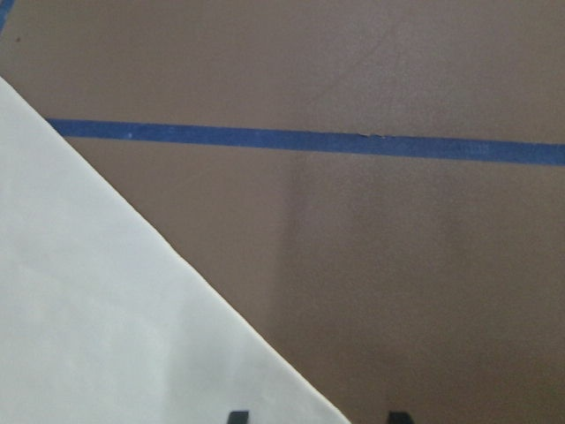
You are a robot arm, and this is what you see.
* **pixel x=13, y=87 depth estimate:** 235 millimeters.
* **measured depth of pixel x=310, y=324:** 167 millimeters.
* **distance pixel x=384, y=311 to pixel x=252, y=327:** 55 millimeters.
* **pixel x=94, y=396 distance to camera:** 172 millimeters.
